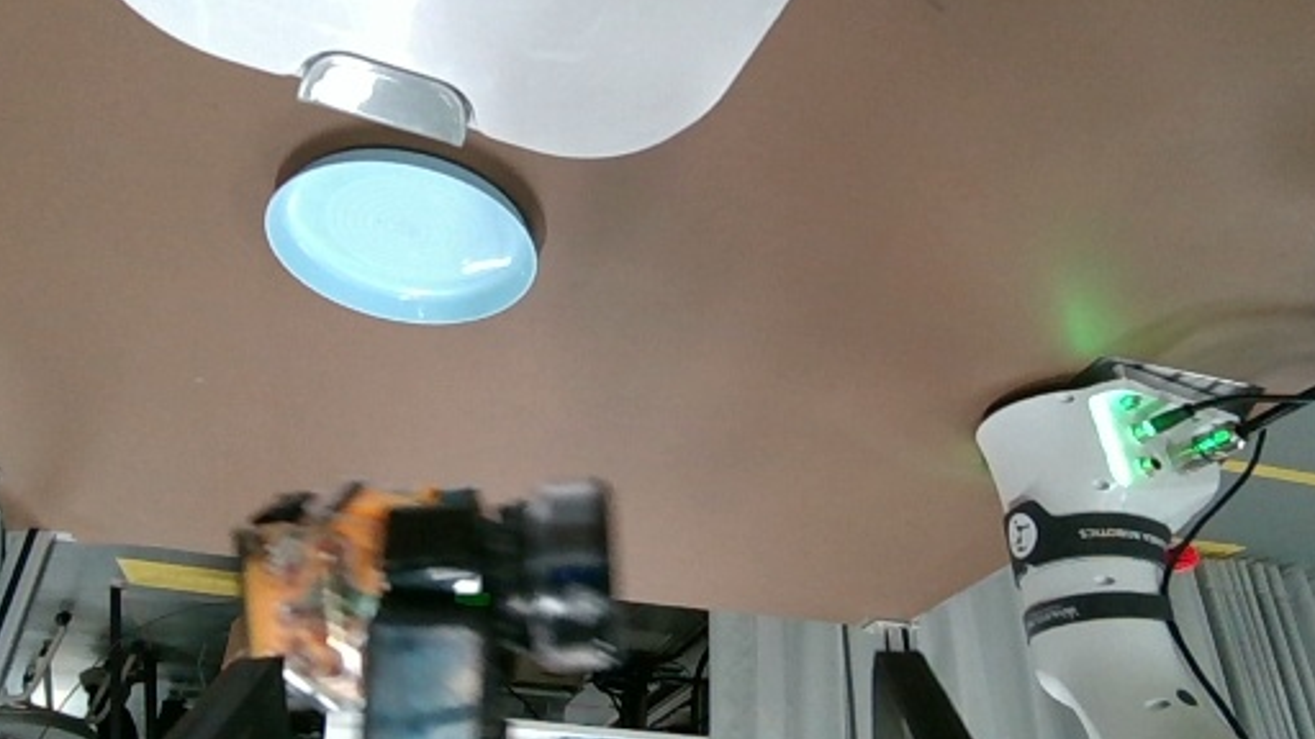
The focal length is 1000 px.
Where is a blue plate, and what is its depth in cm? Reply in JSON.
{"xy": [396, 232], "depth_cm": 70.9}
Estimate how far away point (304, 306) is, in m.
0.80
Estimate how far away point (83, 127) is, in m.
0.63
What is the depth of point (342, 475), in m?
1.09
